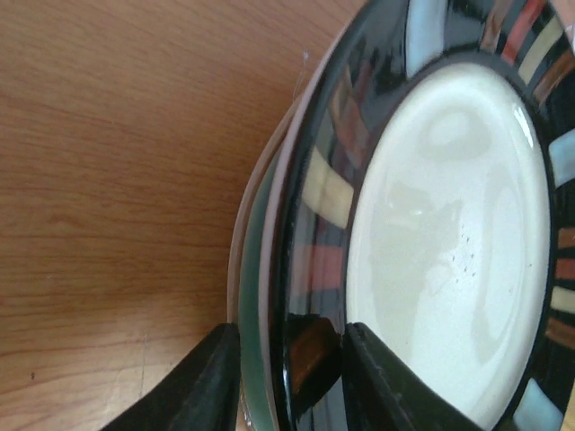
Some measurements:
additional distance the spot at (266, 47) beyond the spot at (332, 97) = 5.3 cm
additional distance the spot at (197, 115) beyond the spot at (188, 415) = 5.8 cm
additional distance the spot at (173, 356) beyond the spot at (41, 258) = 2.3 cm
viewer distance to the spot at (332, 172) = 8.4 cm
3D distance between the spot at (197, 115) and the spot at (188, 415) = 8.9 cm
